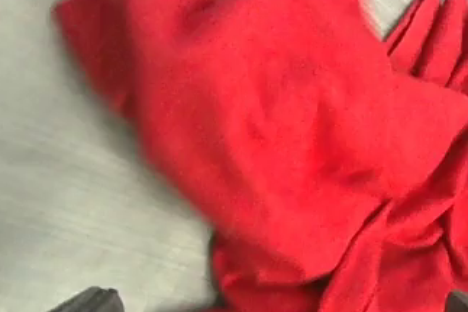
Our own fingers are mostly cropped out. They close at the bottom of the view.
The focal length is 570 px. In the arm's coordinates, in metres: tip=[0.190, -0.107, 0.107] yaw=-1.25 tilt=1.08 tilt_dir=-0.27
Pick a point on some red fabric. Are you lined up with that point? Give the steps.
Red fabric: pixel (373, 176)
Spot straight below the gripper: (110, 277)
Error right in the image ≈ 0.119 m
Error up in the image ≈ 0.041 m
Image right, in the arm's axes = (cos(yaw), sin(yaw)) = (cos(-1.25), sin(-1.25)) = (0.315, -0.949)
Image up, in the arm's axes = (-sin(yaw), cos(yaw)) = (0.949, 0.315)
Move = error right × image right + error up × image up = 0.119 × (0.315, -0.949) + 0.041 × (0.949, 0.315) = (0.076, -0.100) m
New position = tip + move = (0.190, -0.107) + (0.076, -0.100) = (0.266, -0.207) m
Length of the move = √(0.076² + (-0.100)²) = 0.126 m
Lined up (within 0.02 m)? 0.126 ≥ 0.02, so no
